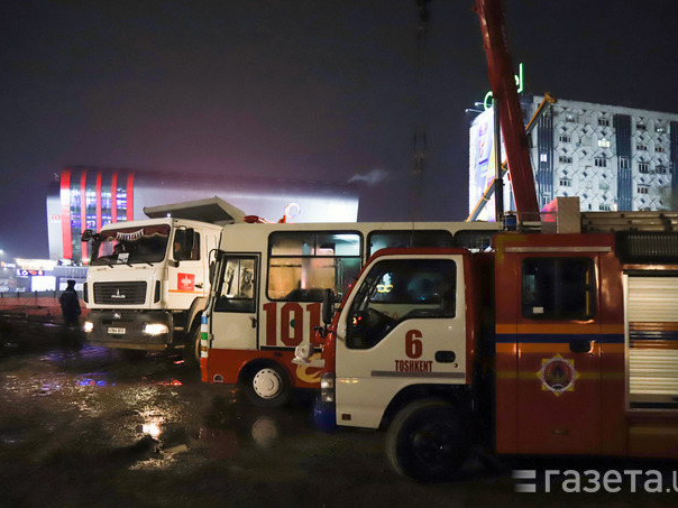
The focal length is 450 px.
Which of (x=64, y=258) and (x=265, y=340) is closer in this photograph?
(x=265, y=340)

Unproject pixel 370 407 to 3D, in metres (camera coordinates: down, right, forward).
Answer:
(1.49, 0.31, 4.39)

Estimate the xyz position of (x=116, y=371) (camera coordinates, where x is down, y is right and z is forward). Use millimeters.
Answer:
(2651, -5008, 10191)

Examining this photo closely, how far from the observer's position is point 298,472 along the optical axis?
4782 mm

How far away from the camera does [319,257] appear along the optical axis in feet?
23.9

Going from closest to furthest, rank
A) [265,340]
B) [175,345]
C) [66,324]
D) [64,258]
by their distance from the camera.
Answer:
[265,340]
[175,345]
[66,324]
[64,258]

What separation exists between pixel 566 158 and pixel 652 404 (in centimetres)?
5436

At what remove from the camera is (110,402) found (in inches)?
299

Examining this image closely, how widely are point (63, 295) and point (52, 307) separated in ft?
29.4

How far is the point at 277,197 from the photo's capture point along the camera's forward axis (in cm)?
5990

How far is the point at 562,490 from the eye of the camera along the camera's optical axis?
4.38 metres

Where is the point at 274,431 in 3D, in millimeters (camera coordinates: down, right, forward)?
(2413, -878, 6162)

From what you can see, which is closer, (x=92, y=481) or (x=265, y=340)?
(x=92, y=481)

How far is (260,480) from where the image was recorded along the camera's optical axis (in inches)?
180

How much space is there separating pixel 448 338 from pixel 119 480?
3604mm

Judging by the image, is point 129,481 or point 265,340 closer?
point 129,481

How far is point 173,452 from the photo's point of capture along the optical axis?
5.36 m

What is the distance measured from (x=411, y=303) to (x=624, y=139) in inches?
2368

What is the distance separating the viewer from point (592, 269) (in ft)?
13.7

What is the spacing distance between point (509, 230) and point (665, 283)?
145 centimetres

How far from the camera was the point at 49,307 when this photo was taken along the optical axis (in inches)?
883

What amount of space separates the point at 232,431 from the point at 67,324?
525 inches

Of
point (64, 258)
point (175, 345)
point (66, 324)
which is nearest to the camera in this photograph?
point (175, 345)
